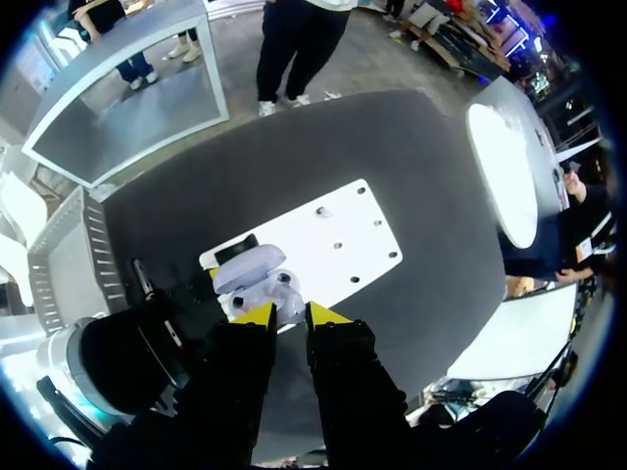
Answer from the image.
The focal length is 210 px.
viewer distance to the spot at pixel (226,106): 110.5 cm.
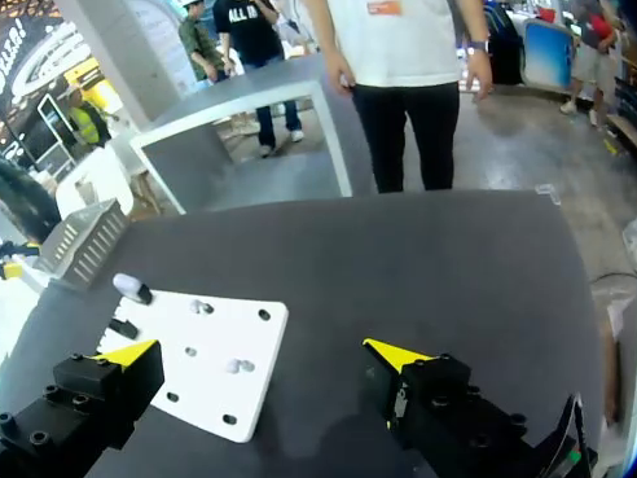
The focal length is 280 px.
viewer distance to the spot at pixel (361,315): 27.1 cm.
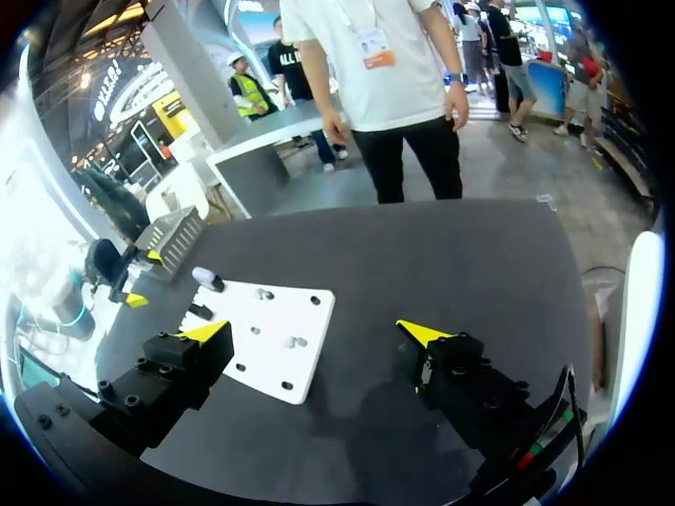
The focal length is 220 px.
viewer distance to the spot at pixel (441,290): 24.5 cm.
